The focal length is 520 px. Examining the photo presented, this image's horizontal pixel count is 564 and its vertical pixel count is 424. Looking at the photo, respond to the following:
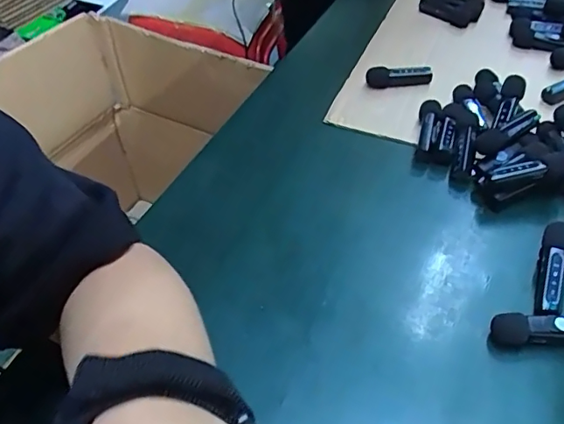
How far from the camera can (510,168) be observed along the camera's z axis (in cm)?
37.4

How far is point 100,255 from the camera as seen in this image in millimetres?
268

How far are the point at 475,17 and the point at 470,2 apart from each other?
2.0cm

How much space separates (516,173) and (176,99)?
58.4cm

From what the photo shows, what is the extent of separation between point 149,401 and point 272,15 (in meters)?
1.190

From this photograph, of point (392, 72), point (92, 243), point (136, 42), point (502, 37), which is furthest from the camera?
point (136, 42)

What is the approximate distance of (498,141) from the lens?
1.328 ft

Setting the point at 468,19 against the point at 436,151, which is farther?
the point at 468,19

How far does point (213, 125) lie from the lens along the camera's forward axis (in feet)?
2.709

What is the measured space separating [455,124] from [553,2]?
0.256 metres

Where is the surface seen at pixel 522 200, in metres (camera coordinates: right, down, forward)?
(0.189, -0.009, 0.387)

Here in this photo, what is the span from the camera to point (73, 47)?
0.844 metres

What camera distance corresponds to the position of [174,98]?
82.9cm

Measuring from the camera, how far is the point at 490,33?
0.562 metres

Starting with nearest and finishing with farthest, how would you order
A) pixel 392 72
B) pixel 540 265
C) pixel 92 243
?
pixel 92 243 < pixel 540 265 < pixel 392 72

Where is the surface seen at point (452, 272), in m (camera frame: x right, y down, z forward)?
(0.122, 0.043, 0.360)

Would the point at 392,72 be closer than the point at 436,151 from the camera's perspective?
No

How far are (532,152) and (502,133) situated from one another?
28mm

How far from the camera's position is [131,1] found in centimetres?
114.0

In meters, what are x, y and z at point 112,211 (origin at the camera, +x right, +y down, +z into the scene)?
(-0.091, 0.000, 0.294)

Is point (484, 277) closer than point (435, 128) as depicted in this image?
Yes

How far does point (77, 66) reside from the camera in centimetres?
86.8

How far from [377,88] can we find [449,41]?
15.8cm
